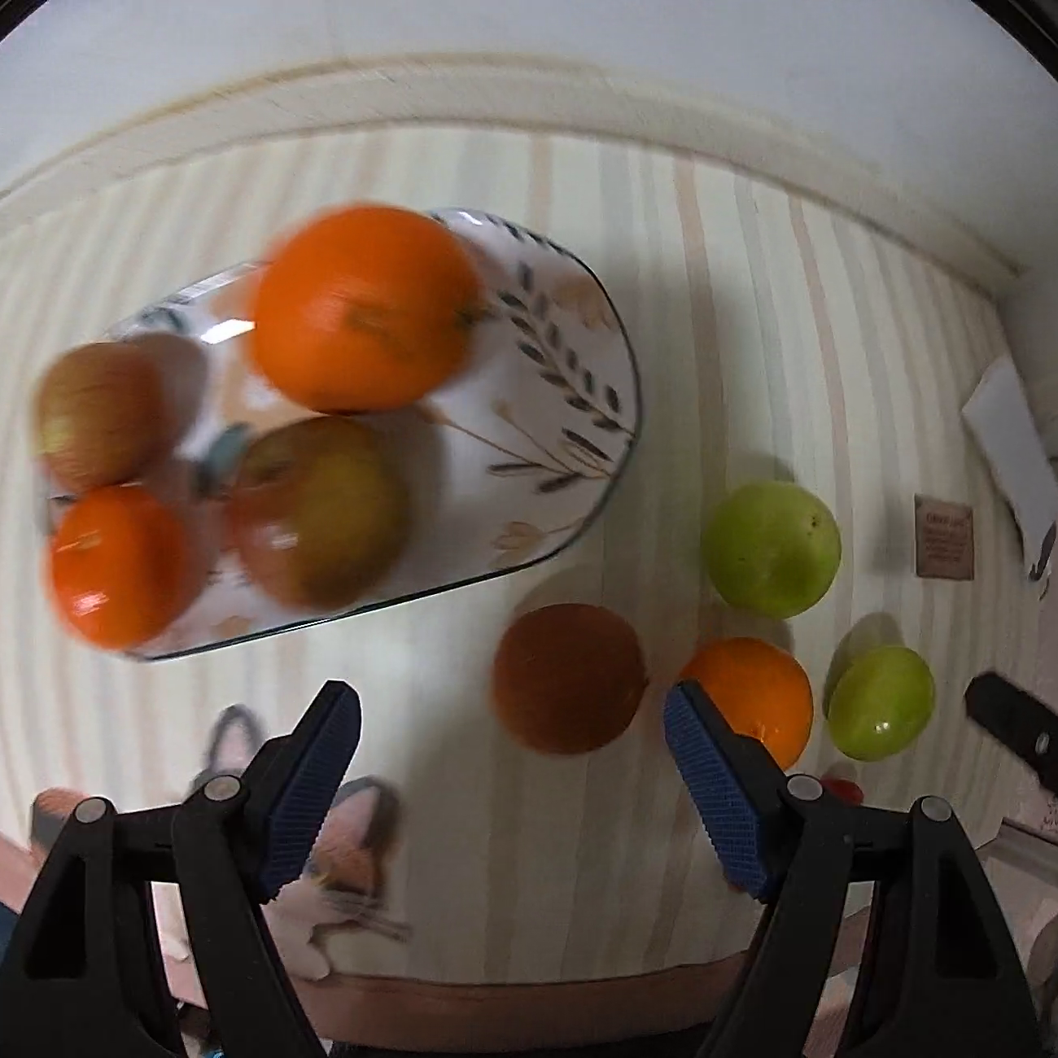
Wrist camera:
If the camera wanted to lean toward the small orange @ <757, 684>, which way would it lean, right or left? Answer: Right.
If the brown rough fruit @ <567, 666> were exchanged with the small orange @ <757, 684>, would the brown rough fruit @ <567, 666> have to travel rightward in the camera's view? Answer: Yes.
